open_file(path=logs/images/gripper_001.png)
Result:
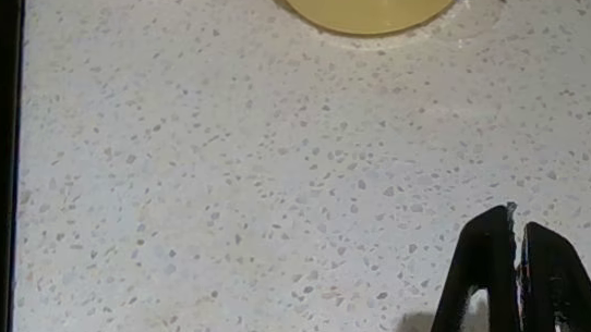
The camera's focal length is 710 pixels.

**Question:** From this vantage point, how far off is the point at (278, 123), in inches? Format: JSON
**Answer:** {"estimate_in": 13.6}

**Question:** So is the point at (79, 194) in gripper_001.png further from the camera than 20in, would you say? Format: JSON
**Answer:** {"estimate": false}

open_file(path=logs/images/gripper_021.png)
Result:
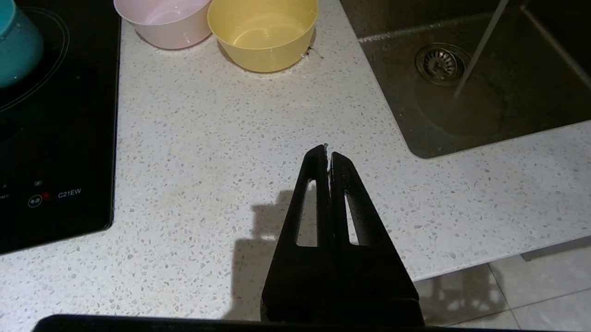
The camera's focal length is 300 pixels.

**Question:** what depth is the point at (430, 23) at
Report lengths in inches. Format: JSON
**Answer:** {"estimate_in": 27.0}

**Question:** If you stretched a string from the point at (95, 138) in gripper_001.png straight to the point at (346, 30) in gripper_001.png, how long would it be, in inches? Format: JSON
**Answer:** {"estimate_in": 5.1}

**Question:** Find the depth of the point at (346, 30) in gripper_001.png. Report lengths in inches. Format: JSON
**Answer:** {"estimate_in": 14.1}

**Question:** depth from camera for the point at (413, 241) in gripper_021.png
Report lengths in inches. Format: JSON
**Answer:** {"estimate_in": 10.2}

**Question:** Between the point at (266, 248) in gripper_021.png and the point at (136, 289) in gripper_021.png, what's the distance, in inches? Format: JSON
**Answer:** {"estimate_in": 4.6}

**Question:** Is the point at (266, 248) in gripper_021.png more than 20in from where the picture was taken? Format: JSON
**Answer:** {"estimate": false}

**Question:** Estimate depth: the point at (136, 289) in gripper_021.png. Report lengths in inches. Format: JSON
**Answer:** {"estimate_in": 10.2}

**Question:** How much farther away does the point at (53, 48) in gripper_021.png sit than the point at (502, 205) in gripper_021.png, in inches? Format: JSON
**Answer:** {"estimate_in": 4.4}

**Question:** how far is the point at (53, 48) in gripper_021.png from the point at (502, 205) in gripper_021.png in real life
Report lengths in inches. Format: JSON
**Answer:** {"estimate_in": 21.3}

